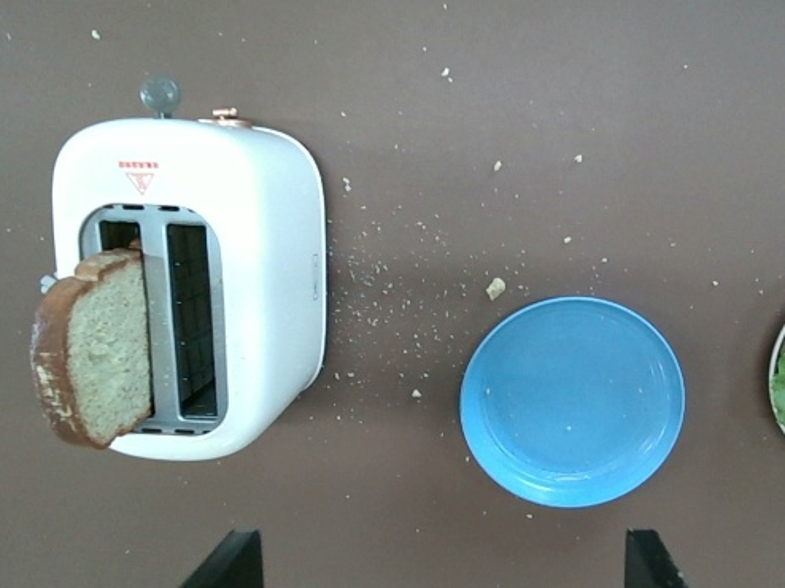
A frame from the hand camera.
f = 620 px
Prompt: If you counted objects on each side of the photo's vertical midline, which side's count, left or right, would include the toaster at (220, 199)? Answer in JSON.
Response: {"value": "left"}

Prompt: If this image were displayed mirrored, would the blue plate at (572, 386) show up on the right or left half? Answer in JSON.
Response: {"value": "left"}

